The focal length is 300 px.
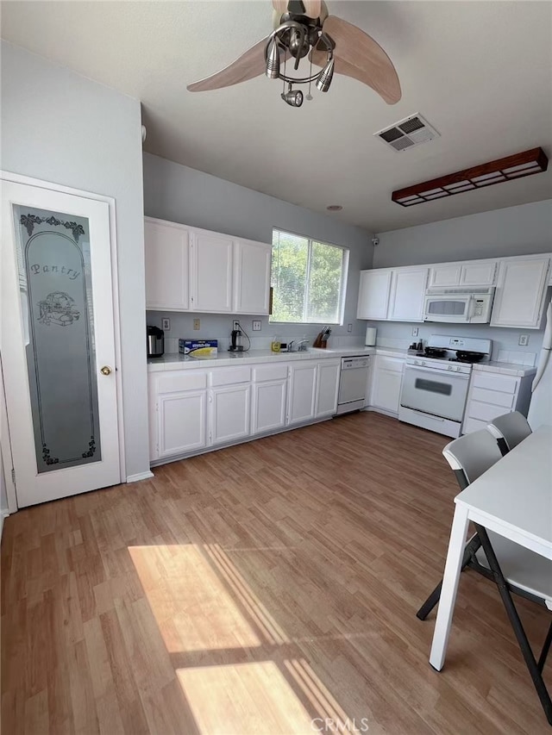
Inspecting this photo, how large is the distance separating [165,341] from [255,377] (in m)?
1.01

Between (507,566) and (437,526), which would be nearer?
(507,566)

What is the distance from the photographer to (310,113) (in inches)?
82.4

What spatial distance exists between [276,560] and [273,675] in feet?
1.85

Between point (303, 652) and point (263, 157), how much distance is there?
3475mm

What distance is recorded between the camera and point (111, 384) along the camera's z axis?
227cm

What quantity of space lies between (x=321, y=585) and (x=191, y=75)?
3.08 metres

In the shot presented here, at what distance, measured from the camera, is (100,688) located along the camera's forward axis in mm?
1129

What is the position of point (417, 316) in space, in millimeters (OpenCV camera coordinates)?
(2001, -718, 4238)

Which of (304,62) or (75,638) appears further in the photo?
(304,62)

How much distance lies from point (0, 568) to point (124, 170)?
2552mm

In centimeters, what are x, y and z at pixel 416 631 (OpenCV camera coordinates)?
(65, 123, 140)

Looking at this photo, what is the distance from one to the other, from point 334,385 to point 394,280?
1.90m

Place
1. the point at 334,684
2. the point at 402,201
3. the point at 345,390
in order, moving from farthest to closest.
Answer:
the point at 345,390 > the point at 402,201 > the point at 334,684

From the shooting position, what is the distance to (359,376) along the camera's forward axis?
4371 millimetres

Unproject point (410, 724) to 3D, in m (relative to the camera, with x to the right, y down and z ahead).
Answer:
(0.48, 1.28, 1.07)

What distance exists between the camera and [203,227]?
324cm

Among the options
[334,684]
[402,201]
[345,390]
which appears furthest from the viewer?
[345,390]

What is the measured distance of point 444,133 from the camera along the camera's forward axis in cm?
226

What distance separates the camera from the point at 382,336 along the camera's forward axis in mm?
5074

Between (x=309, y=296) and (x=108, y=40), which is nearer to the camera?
(x=108, y=40)

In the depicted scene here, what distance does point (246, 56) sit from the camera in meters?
1.26

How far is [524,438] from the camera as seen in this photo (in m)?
1.84
